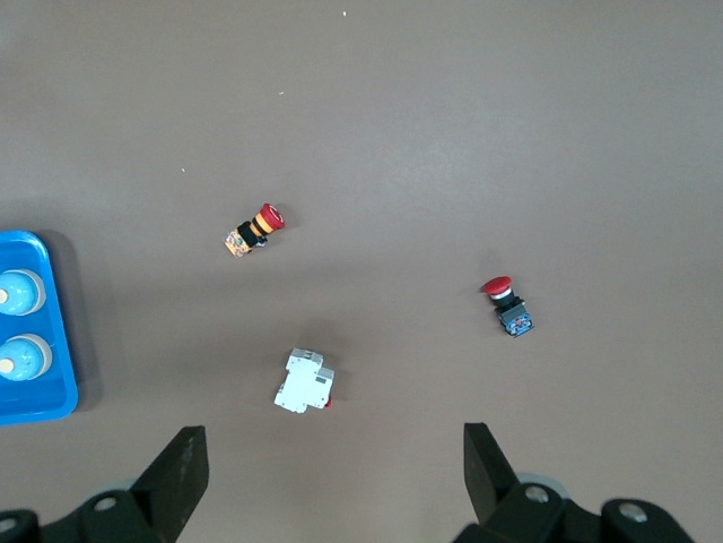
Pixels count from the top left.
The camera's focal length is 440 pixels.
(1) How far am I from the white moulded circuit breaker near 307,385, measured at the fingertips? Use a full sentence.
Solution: From the fingertips, the distance to the white moulded circuit breaker near 307,385 comes to 0.439 m.
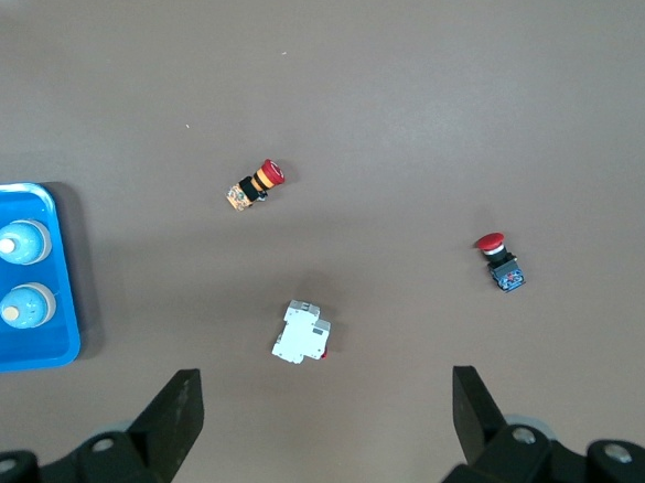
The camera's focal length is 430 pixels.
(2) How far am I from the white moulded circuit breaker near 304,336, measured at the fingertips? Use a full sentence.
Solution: From the fingertips, the distance to the white moulded circuit breaker near 304,336 comes to 0.442 m.
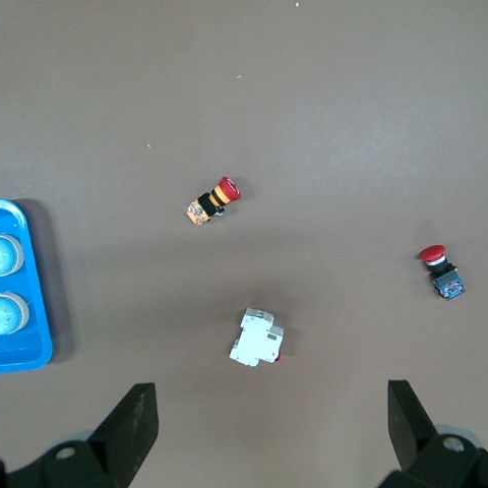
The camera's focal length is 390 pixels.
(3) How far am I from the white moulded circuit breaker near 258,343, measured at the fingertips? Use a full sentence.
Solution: From the fingertips, the distance to the white moulded circuit breaker near 258,343 comes to 0.435 m.
